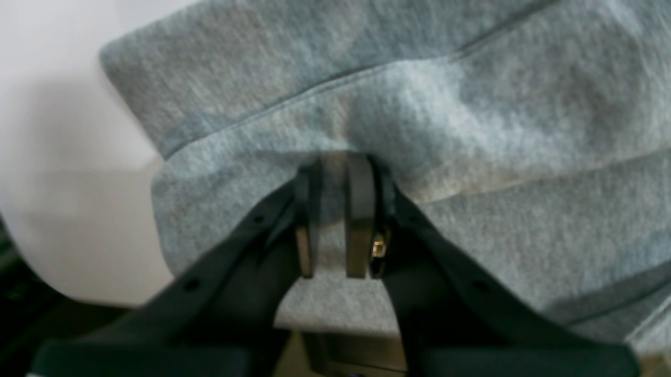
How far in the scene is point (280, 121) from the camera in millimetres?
113

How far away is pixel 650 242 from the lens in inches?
3.93

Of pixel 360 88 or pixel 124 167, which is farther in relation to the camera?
pixel 124 167

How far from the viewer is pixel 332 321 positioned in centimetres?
15.1

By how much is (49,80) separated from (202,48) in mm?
87

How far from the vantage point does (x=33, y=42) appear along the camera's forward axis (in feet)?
0.40

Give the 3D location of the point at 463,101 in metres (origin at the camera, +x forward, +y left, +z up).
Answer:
(0.099, -0.042, 0.031)

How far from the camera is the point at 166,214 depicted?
0.14 metres

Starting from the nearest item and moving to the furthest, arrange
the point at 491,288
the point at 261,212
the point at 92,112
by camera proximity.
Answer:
1. the point at 491,288
2. the point at 261,212
3. the point at 92,112

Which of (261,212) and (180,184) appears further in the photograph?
(180,184)

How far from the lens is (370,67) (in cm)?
10.0

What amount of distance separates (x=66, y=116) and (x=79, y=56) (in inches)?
1.36

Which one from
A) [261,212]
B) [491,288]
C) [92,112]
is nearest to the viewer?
[491,288]

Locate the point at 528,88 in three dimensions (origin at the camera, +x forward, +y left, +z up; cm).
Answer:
(9.1, -6.0, 3.3)

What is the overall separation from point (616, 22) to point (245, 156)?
0.13 metres

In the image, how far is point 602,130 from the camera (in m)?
0.09

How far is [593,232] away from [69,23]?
22.2 centimetres

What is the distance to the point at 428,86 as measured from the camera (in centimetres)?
9.8

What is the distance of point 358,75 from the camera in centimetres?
10.0

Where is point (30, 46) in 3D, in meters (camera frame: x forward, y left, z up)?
(0.124, 0.140, 0.066)

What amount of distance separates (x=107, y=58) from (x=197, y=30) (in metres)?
0.05

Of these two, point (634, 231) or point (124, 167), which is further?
point (124, 167)

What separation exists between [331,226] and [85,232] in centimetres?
16.2
